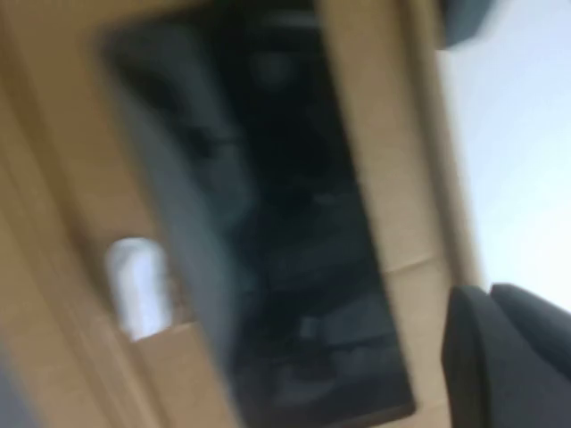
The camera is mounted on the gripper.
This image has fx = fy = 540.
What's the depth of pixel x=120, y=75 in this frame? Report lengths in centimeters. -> Roughly 18.6 centimetres.
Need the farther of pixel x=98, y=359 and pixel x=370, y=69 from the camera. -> That's pixel x=98, y=359.
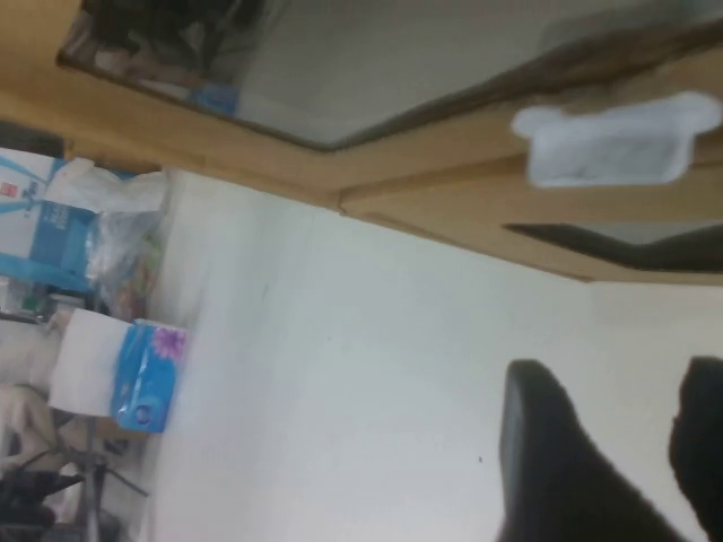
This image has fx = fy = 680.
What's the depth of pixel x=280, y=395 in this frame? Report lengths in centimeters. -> Roughly 58.7 centimetres.
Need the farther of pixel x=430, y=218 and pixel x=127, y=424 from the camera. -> That's pixel x=127, y=424.
